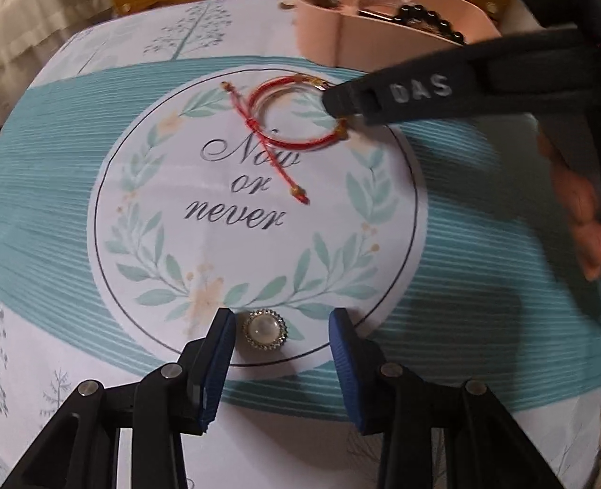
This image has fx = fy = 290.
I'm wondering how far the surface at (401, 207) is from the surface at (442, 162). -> 4.7 cm
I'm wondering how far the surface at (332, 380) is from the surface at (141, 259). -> 11.5 cm
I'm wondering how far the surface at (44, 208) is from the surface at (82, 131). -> 7.0 cm
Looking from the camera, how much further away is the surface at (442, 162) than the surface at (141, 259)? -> 2.3 cm
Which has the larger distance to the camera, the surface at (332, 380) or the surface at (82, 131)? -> the surface at (82, 131)
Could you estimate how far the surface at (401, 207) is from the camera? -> 15.1 cm
